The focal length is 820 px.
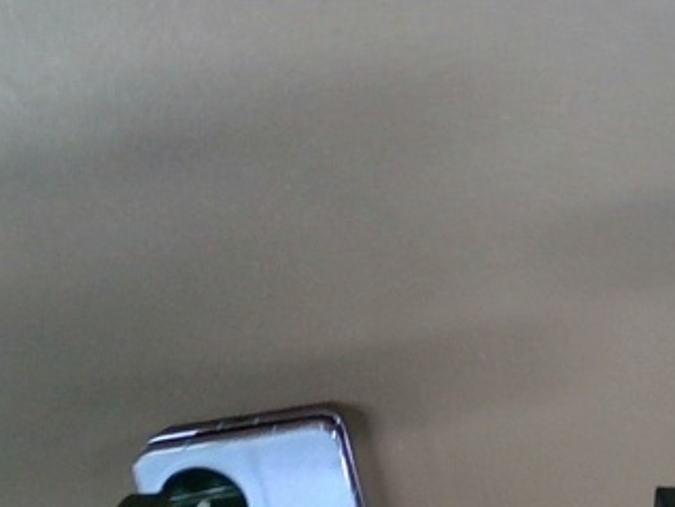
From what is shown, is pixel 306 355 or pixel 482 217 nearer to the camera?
pixel 482 217

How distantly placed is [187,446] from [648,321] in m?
0.16

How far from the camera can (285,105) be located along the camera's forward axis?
26.7 centimetres

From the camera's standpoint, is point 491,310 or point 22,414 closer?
point 491,310

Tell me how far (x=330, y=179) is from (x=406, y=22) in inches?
2.23

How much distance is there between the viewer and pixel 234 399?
0.998 feet

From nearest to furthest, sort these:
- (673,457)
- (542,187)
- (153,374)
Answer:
(542,187) < (673,457) < (153,374)

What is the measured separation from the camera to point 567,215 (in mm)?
262

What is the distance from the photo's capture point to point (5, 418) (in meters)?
0.32

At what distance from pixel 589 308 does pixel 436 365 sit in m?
0.06

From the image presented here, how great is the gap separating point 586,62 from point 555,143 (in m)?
0.03

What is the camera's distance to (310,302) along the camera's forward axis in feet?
0.94

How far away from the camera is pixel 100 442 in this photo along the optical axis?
0.32 meters

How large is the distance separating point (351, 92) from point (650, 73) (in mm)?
95

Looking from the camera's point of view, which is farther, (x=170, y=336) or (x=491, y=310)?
(x=170, y=336)

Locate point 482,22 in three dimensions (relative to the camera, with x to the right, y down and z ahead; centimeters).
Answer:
(4.5, -7.2, 24.7)

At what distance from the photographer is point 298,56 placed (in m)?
0.26

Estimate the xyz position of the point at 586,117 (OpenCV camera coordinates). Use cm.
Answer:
(7.9, -4.3, 25.1)

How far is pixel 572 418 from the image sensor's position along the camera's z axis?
0.28m

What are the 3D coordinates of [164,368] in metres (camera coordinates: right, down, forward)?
(-0.059, 0.040, 0.305)

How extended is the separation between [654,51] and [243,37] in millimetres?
129

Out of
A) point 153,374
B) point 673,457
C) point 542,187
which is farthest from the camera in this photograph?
point 153,374

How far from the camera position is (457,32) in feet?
0.82
